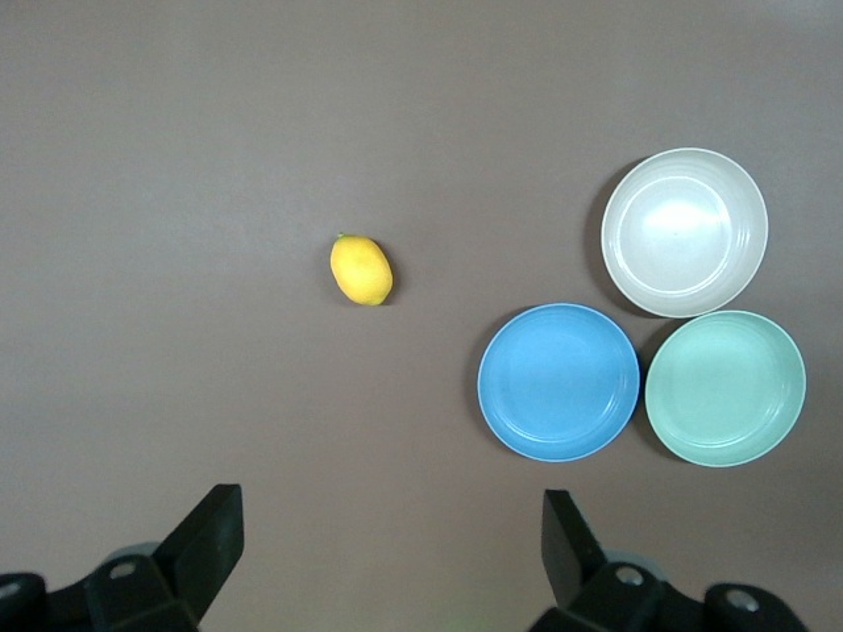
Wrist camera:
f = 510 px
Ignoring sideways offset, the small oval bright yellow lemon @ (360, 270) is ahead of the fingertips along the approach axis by 413 millimetres.
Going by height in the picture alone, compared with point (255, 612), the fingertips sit higher.
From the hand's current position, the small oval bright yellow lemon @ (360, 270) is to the left.
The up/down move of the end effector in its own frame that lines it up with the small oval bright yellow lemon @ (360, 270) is 83 millimetres up.
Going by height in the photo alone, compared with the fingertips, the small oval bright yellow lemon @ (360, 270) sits higher.
